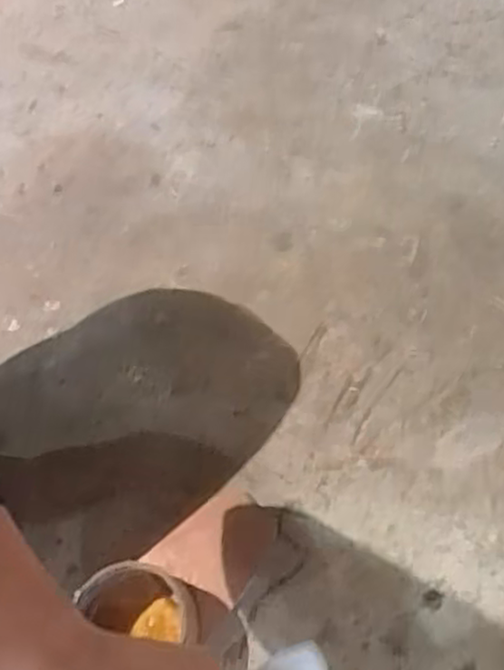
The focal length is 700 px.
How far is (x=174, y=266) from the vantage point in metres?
0.68

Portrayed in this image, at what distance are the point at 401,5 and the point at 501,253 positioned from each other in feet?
1.23

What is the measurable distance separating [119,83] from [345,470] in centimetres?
51.5

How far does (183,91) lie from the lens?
80.8cm

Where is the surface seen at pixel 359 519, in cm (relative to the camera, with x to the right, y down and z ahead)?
(8.4, 13.9, 56.0)

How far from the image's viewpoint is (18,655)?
0.29m

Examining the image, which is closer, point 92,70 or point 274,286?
point 274,286

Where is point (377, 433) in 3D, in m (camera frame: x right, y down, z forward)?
(0.103, 0.077, 0.579)

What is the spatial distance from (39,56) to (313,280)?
1.632ft

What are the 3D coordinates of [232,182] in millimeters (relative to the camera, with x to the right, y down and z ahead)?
(-20, -159, 715)

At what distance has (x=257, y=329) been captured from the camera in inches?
25.29

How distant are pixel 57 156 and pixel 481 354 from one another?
49.8cm

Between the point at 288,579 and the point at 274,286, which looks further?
the point at 274,286

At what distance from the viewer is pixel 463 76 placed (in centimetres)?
74.5

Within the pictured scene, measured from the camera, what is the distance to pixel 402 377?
1.962 feet

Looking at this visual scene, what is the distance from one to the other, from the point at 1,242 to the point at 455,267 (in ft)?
1.49

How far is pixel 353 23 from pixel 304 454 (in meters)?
0.52

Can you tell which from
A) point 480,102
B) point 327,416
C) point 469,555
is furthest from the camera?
point 480,102

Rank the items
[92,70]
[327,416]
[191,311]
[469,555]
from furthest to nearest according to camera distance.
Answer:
[92,70] → [191,311] → [327,416] → [469,555]

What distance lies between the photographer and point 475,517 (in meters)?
0.55

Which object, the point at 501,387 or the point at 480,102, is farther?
the point at 480,102

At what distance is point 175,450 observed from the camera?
0.60 meters

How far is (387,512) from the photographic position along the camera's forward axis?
55.9cm
